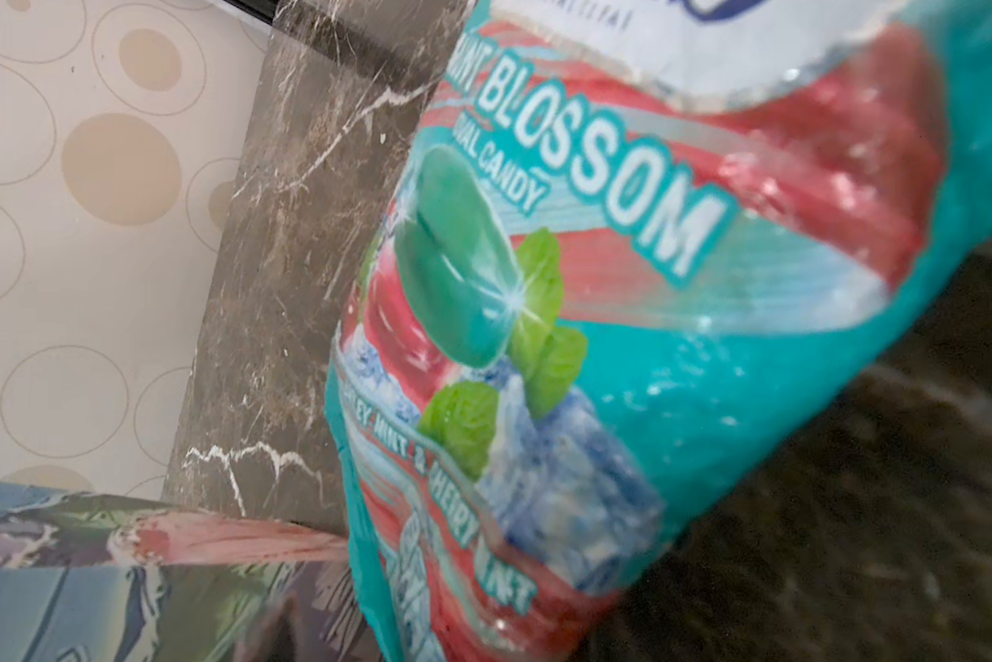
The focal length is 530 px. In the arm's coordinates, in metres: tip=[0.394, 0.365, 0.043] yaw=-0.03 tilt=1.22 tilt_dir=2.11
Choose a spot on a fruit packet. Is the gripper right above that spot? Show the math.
Fruit packet: pixel (780, 73)
Spot straight below the gripper: (437, 627)
Gap right in the picture ~ 0.077 m
Gap up in the picture ~ 0.050 m
Picture right, in the arm's axes = (cos(yaw), sin(yaw)) = (cos(-0.03), sin(-0.03)) = (1.000, -0.030)
Picture up, in the arm's axes = (-sin(yaw), cos(yaw)) = (0.030, 1.000)
Move = gap right * picture right + gap up * picture up = 0.077 * (1.000, -0.030) + 0.050 * (0.030, 1.000) = (0.079, 0.048) m
Target = tip + move = (0.394, 0.365) + (0.079, 0.048) = (0.473, 0.413) m
Distance to move = sqrt(0.079**2 + 0.048**2) = 0.092 m
Lined up (within 0.02 m)? 0.092 >= 0.02, so no
